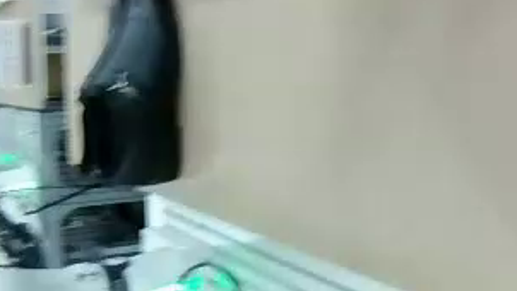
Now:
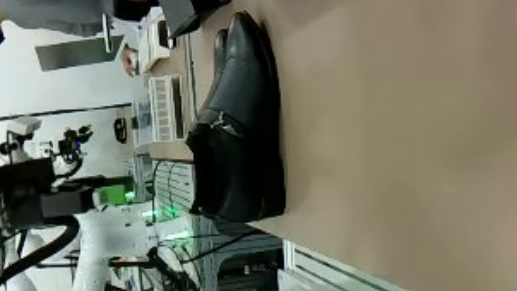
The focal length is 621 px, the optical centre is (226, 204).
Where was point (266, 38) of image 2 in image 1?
[169, 2]
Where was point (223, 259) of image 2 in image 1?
[67, 211]
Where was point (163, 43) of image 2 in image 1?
out of view
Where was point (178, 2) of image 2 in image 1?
out of view
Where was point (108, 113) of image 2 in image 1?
out of view
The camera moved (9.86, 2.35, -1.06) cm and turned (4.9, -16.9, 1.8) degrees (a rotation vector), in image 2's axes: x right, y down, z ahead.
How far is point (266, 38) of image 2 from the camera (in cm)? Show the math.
Match in image 1: (169, 2)
Lens distortion: too large to triangulate
Estimated depth: about 78.1 cm
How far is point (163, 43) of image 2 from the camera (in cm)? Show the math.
Match in image 1: out of view, so can't triangulate
Estimated depth: about 236.0 cm
